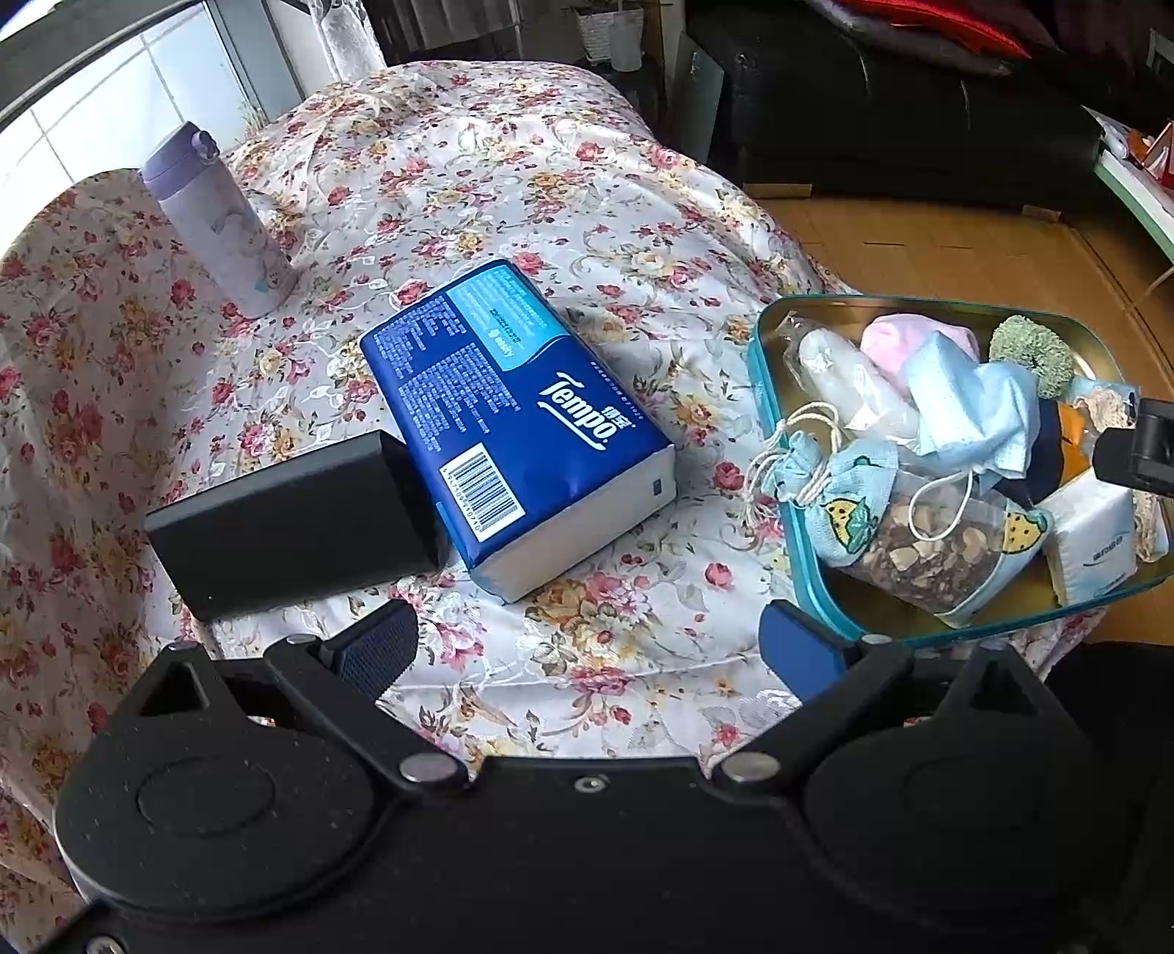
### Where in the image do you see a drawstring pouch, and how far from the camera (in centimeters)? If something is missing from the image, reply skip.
(x=903, y=529), 18.1 cm

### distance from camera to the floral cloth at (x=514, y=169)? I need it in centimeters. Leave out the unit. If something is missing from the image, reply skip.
41.9

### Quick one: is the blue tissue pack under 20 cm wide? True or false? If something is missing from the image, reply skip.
True

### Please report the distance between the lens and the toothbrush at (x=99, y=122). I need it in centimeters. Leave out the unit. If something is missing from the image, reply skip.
skip

